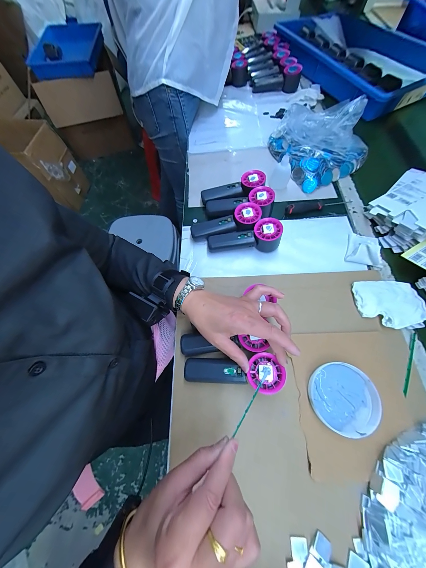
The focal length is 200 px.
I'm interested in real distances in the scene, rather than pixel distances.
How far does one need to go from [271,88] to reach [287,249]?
69.4 cm

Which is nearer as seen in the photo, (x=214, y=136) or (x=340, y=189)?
(x=340, y=189)

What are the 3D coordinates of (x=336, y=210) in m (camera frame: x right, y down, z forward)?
(0.300, -0.178, 0.478)

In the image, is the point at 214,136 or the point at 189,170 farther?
the point at 214,136

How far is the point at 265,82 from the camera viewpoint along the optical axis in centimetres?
72.9

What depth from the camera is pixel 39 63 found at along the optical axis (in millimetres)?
1288

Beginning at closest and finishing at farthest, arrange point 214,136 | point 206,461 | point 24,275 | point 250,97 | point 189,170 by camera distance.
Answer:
point 24,275
point 206,461
point 189,170
point 214,136
point 250,97

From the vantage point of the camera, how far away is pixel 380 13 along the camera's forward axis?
101.1 centimetres

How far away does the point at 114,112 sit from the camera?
140.4 cm

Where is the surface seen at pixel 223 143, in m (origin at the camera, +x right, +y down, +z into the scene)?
(0.032, -0.433, 0.606)

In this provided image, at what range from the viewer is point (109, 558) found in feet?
0.639

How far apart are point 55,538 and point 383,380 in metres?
1.309

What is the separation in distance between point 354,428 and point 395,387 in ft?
0.338

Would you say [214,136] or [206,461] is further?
[214,136]

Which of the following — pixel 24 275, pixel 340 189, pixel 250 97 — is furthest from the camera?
pixel 250 97

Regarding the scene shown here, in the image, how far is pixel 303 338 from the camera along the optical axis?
1.177 ft

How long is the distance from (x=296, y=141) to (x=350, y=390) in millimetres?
615

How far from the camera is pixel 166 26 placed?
1.483 feet

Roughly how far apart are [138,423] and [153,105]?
2.674ft

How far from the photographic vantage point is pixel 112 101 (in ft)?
4.464

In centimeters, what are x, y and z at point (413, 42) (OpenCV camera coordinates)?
(71.7, -86.2, 70.2)

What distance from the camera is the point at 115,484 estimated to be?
2.770 ft

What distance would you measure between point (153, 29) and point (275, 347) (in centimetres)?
74.3
